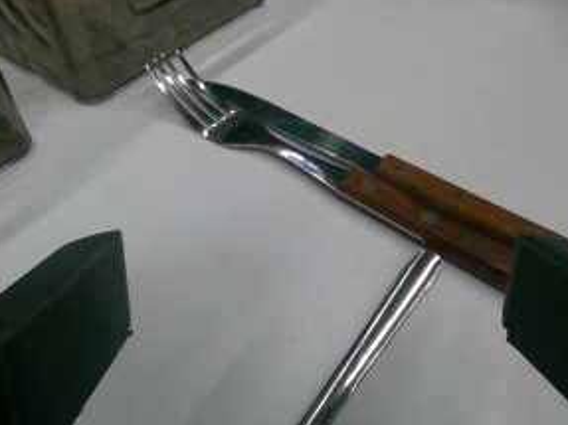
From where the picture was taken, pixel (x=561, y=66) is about 26.9 centimeters away.
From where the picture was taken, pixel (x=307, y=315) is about 14.5 centimeters away.
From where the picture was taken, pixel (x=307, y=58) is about 24.8 centimeters away.
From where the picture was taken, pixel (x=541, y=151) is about 21.3 centimeters away.
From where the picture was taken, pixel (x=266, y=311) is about 14.5 centimeters away.
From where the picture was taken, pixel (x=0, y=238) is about 15.3 centimeters away.
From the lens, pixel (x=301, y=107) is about 21.8 centimeters away.
